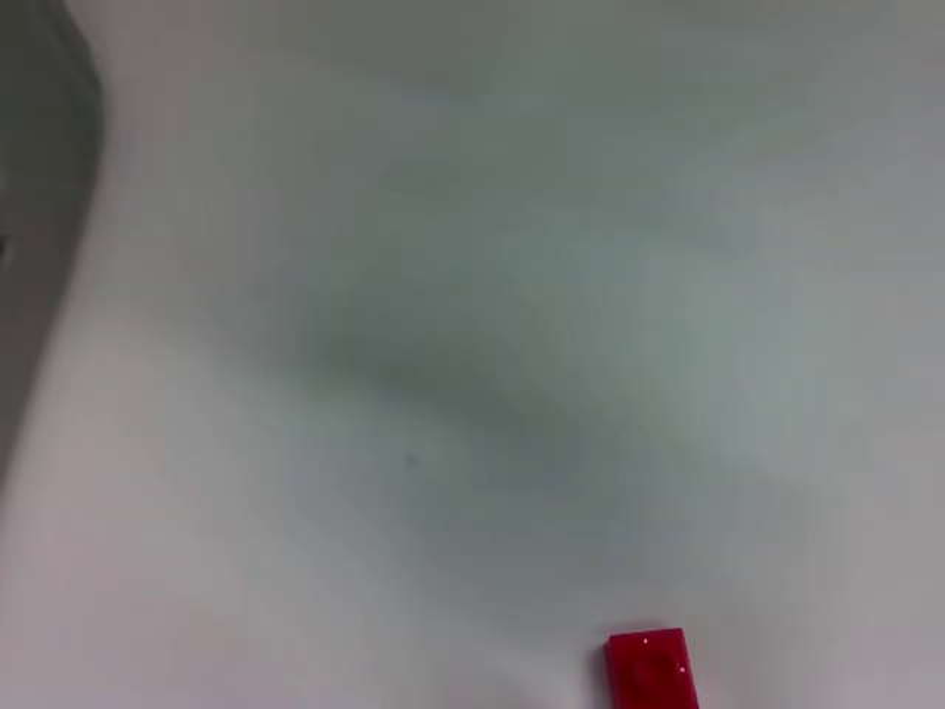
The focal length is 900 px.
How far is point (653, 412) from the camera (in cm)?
20.1
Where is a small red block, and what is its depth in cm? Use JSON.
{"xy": [647, 663], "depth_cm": 18.5}
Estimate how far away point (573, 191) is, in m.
0.21
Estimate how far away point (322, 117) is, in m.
0.21
